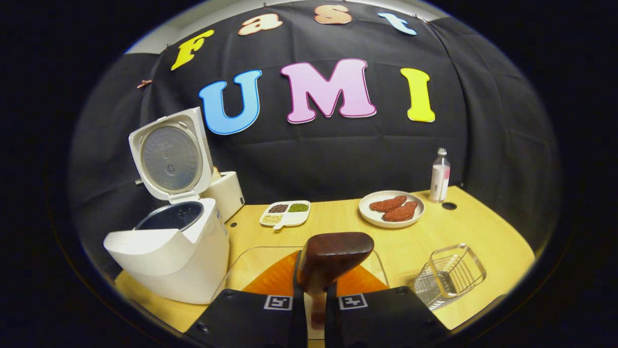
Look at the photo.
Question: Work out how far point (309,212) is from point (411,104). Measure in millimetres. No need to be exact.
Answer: 682

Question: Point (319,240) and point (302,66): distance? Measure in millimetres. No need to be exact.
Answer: 739

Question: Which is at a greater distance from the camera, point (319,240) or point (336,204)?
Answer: point (336,204)

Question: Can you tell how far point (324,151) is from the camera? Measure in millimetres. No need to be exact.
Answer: 667

